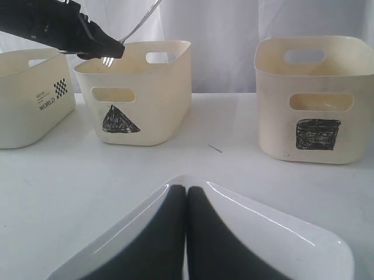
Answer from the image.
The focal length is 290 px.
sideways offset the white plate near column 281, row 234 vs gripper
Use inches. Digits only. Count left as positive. -4.5
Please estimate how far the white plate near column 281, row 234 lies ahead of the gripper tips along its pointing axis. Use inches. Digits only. 6.9
